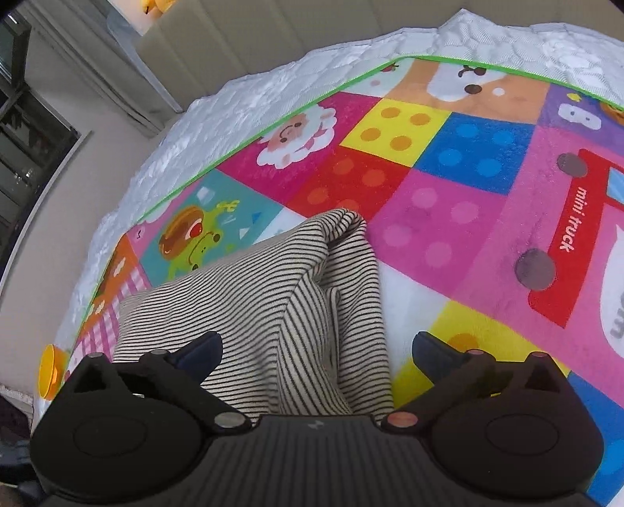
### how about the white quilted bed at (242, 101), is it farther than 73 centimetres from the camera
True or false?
false

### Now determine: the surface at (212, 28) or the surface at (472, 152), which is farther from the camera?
the surface at (212, 28)

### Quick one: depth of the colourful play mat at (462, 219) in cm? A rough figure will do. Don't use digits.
twenty centimetres

